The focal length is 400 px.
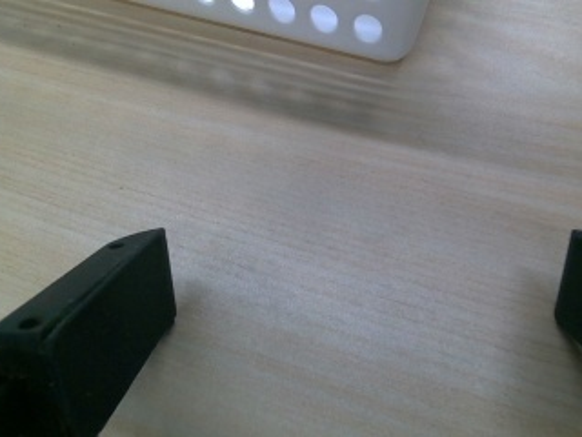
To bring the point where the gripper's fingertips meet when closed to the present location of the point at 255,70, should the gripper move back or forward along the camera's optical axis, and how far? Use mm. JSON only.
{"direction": "forward", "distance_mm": 29}

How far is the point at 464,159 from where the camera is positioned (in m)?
0.12

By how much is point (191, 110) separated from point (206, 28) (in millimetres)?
39

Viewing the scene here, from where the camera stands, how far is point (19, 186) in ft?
0.41

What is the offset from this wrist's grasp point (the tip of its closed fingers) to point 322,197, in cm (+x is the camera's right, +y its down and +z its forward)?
(-1.0, -1.3, 0.5)

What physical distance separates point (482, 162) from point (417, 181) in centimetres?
2.2

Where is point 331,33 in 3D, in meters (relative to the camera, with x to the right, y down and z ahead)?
(0.014, -0.061, 0.129)

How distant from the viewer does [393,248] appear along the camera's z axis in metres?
0.11

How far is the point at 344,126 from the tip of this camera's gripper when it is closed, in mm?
39

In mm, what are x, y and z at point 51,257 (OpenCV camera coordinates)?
(-65, 11, 114)

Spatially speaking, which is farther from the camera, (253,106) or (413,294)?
(253,106)

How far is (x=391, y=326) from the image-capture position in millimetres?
98

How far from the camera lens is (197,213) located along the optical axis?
0.12 m

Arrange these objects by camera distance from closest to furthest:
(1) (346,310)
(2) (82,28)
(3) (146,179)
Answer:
(1) (346,310) < (3) (146,179) < (2) (82,28)

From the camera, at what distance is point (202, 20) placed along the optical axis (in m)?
0.15

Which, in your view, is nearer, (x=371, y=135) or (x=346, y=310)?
(x=346, y=310)

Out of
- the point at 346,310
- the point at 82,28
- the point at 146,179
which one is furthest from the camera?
the point at 82,28

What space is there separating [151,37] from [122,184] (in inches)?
2.47

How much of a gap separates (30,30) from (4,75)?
0.91 inches

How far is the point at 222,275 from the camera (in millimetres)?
108

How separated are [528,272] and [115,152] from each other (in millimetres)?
126

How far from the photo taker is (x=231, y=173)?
0.399 ft

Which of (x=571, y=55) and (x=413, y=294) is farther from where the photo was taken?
(x=571, y=55)

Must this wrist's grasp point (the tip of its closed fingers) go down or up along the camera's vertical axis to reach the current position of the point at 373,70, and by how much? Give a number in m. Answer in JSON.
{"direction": "up", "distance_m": 0.058}

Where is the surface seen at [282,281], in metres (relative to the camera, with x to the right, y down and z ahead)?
(-0.002, 0.017, 0.106)

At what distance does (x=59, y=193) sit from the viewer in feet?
0.40
